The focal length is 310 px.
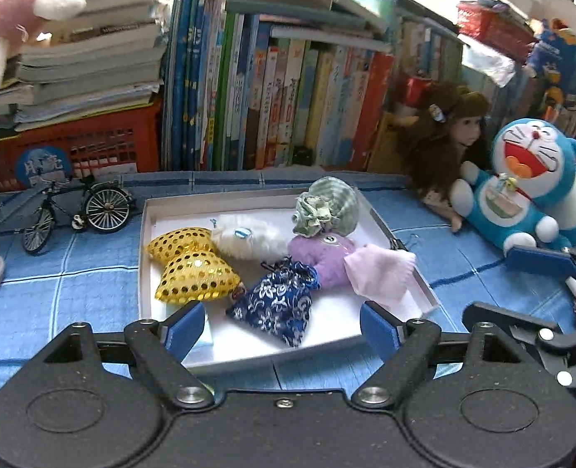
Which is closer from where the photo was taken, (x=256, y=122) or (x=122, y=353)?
(x=122, y=353)

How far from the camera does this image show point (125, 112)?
0.335m

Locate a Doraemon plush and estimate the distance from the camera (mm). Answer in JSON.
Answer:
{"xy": [535, 193], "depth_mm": 375}

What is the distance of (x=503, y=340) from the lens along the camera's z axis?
0.075 metres

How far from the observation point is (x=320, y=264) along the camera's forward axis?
1.108 feet

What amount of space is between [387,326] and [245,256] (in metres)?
0.210

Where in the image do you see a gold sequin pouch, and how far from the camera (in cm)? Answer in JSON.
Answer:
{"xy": [191, 268], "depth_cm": 27.3}

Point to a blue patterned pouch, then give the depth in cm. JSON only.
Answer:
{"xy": [278, 301], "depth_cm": 28.5}

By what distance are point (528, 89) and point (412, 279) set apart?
662 mm

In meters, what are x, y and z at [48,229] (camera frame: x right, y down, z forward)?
(-0.304, -0.005, 0.308)

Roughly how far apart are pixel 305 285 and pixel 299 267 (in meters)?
0.020

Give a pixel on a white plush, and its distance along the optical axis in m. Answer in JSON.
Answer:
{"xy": [249, 236], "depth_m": 0.297}

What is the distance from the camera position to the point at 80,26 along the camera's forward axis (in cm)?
25.2

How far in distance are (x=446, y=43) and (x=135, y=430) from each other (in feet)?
2.301

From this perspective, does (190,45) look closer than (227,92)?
Yes

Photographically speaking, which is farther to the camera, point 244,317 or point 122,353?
point 244,317

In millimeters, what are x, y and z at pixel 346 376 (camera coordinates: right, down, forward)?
(55, 135, 268)

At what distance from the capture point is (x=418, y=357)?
7.4 centimetres

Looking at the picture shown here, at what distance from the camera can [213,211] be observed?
40.4 centimetres

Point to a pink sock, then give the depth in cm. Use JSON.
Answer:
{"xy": [377, 268], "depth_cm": 30.7}

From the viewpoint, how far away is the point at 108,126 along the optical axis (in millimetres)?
341

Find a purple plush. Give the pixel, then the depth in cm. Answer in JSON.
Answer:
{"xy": [323, 255], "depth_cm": 34.1}

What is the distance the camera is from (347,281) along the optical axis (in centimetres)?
33.0
